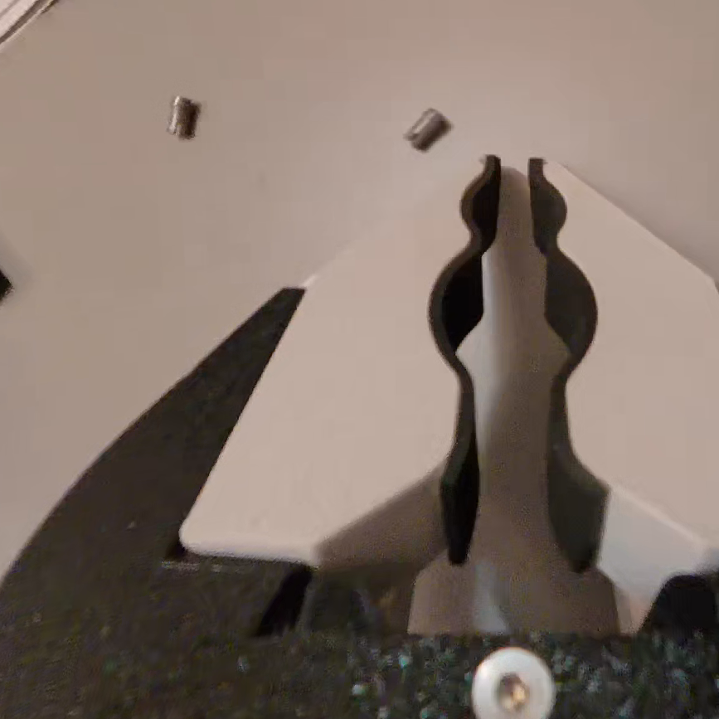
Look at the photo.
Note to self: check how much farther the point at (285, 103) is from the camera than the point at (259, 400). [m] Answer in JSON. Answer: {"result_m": 0.09}
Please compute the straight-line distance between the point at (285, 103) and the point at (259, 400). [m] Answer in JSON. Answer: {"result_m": 0.11}
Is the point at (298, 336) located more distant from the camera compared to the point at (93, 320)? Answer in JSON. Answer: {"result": false}
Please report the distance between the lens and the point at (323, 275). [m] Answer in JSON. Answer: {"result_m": 0.10}
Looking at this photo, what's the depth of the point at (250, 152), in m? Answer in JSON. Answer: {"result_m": 0.18}
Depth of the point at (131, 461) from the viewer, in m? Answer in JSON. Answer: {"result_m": 0.08}
